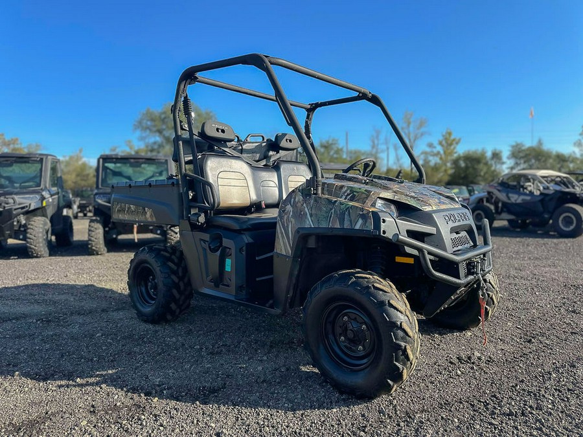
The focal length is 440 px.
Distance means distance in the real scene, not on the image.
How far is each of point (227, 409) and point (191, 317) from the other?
77.9 inches

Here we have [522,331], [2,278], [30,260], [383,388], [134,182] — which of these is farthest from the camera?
[30,260]

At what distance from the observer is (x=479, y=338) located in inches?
149

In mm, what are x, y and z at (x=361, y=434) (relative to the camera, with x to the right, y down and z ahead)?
(381, 1183, 2424)

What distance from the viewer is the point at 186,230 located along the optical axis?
13.6 feet

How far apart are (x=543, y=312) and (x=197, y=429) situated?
12.3 ft

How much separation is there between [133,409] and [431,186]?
2.81 m

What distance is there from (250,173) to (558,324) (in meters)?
3.26

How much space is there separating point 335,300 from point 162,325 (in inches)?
84.4

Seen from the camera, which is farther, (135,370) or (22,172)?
(22,172)

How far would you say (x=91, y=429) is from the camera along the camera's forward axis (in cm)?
251

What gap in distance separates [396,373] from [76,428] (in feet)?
6.10

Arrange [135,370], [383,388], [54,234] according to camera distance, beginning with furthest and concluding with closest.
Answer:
[54,234]
[135,370]
[383,388]

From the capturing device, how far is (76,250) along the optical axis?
9883 millimetres

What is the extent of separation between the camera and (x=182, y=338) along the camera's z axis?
3926mm

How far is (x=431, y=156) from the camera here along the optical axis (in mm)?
43719

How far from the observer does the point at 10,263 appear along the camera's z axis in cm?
800

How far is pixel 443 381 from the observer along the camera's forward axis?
3.01m

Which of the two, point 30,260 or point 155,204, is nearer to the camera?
point 155,204

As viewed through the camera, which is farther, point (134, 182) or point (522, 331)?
point (134, 182)

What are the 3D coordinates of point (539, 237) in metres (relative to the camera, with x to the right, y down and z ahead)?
(6.44, 0.49, 11.49)

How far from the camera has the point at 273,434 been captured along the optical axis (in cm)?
245

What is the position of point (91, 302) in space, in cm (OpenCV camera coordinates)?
(-235, 98, 520)
